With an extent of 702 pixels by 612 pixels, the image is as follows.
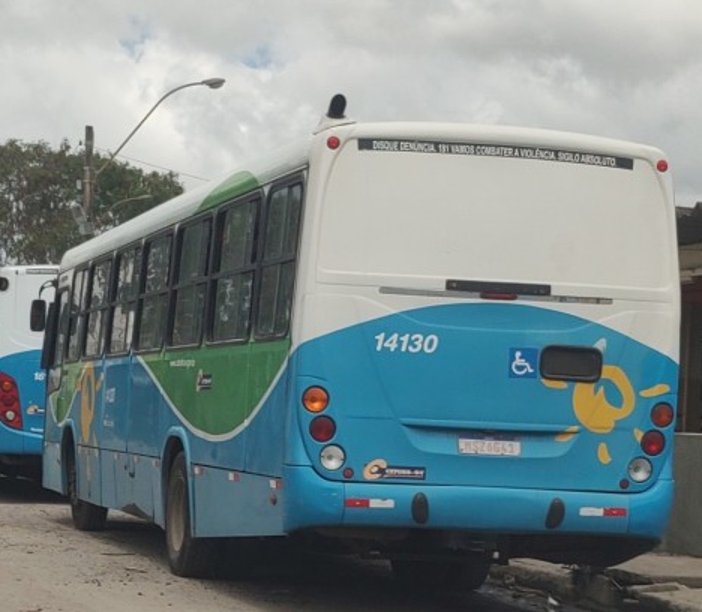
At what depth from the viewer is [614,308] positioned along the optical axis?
33.1ft

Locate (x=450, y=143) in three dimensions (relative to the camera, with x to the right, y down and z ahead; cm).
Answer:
(63, -103, 999)

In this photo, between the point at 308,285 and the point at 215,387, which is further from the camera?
the point at 215,387

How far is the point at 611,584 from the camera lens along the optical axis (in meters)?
11.8

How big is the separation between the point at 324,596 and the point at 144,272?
3.76m

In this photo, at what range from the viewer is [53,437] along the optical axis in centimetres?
1735

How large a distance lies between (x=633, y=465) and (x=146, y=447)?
4.78 m

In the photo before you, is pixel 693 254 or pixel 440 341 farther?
pixel 693 254

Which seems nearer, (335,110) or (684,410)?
(335,110)

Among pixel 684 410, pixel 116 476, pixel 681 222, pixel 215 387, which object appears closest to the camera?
pixel 215 387

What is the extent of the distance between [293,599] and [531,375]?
263 cm

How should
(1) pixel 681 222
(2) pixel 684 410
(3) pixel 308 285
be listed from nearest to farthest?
(3) pixel 308 285 < (1) pixel 681 222 < (2) pixel 684 410

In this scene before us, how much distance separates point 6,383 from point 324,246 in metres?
11.3

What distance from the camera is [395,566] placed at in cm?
1296

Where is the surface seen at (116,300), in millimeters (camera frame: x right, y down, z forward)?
(-2230, -50, 14864)

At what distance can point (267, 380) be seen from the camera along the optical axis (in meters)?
10.2

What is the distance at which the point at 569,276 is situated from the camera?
10029 mm

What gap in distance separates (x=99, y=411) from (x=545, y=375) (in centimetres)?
634

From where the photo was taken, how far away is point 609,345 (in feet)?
33.0

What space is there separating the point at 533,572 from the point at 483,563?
133 centimetres

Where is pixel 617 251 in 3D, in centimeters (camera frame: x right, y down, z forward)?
(171, -35, 1016)

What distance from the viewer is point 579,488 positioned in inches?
390

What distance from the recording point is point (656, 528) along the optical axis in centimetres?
1005
